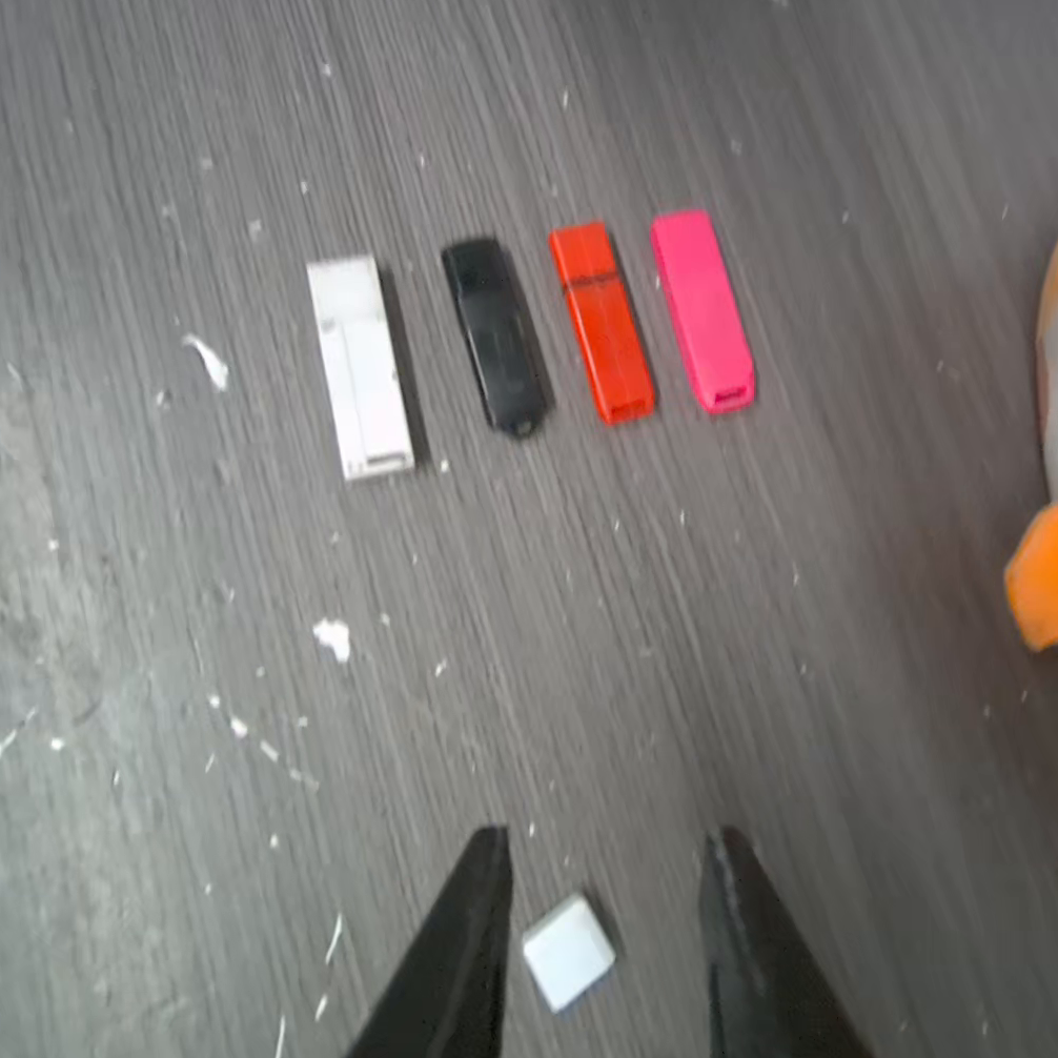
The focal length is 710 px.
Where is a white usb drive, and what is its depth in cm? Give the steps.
Position in the image: (359, 361)
Endpoints: (341, 259), (380, 475)
Span in pixels = sqrt((380 - 341)**2 + (475 - 259)**2) = 219 px
Actual span ~ 5.7 cm
Depth = focal length * actual span / span in pixels = 710 * 5.7 / 219 = 18.5 cm
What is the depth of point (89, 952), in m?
0.158
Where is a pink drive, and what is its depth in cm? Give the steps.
Position in the image: (682, 234)
Endpoints: (676, 213), (732, 410)
Span in pixels = sqrt((732 - 676)**2 + (410 - 213)**2) = 205 px
Actual span ~ 5.9 cm
Depth = focal length * actual span / span in pixels = 710 * 5.9 / 205 = 20.4 cm
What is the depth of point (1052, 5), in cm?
27.7
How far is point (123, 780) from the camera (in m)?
0.165
